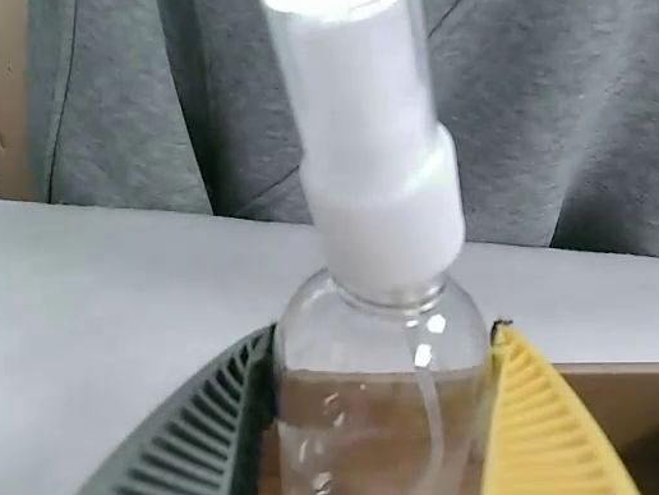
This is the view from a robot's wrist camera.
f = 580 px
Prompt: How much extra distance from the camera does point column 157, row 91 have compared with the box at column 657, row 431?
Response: around 4.8 cm

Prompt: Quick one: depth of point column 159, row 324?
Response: around 25.2 cm

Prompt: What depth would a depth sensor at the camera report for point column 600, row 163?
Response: around 25.7 cm

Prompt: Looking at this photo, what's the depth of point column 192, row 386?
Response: around 11.1 cm

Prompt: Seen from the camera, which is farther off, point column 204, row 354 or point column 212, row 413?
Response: point column 204, row 354

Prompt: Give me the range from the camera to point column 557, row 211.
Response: around 27.5 cm

